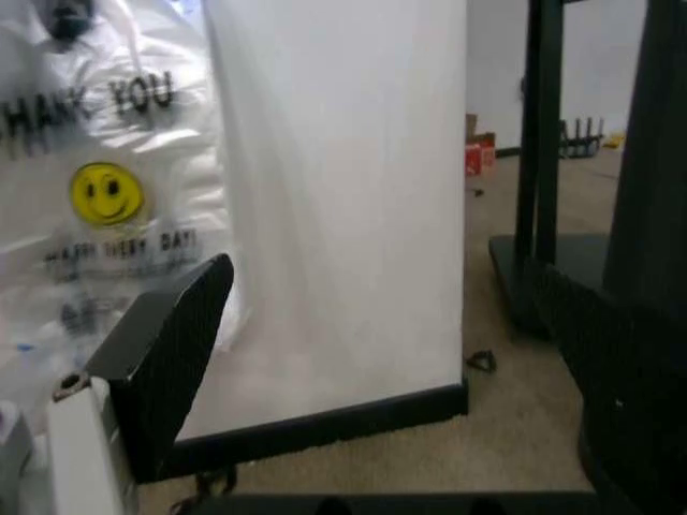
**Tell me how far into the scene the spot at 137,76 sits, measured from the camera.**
approximately 401 millimetres

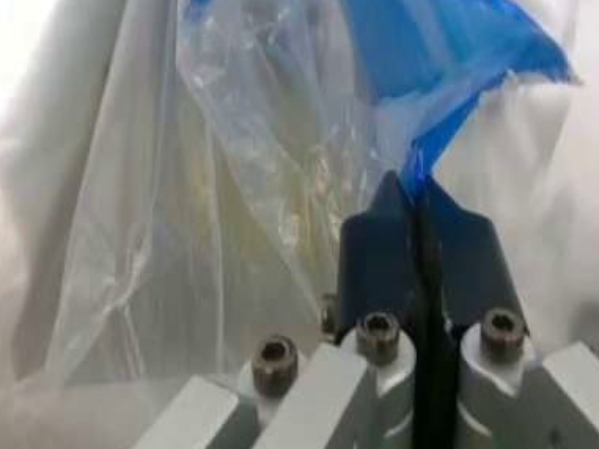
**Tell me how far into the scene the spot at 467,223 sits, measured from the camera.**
approximately 115 millimetres

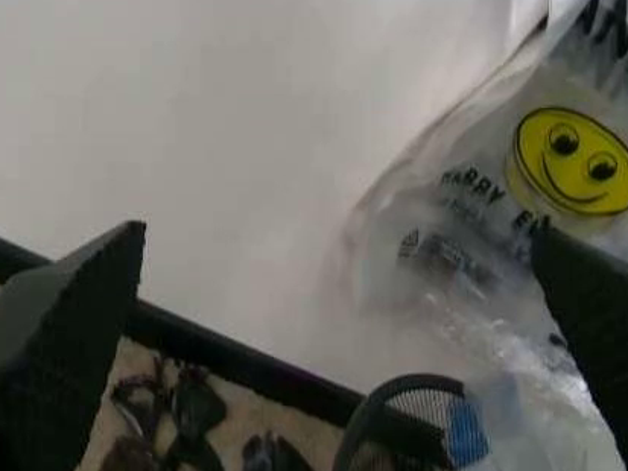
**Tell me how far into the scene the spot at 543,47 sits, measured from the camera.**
approximately 322 millimetres

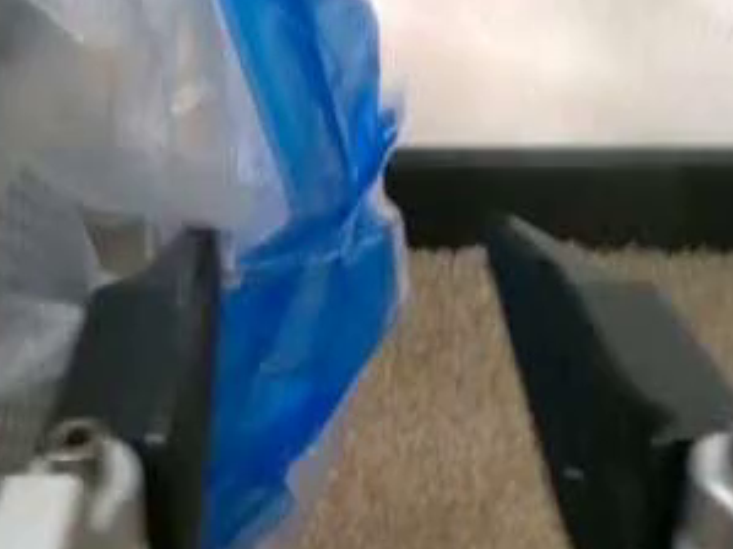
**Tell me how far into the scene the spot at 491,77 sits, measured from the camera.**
approximately 412 millimetres

